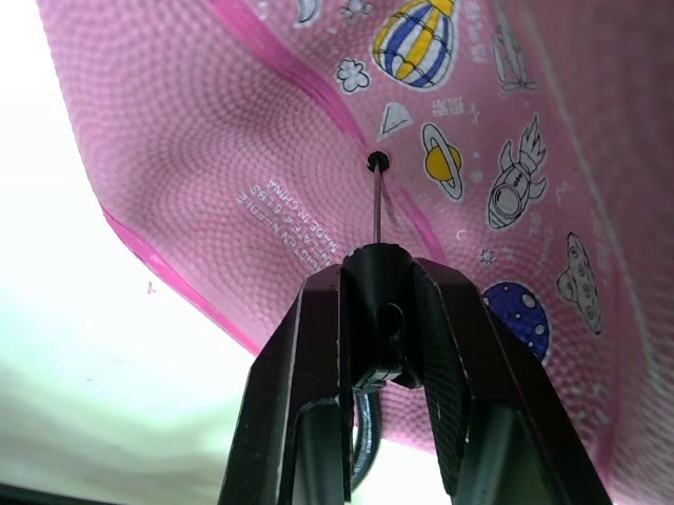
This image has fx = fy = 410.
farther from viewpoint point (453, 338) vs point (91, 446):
point (91, 446)
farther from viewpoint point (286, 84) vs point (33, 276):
point (33, 276)
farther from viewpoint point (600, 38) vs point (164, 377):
point (164, 377)
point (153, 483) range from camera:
17 centimeters
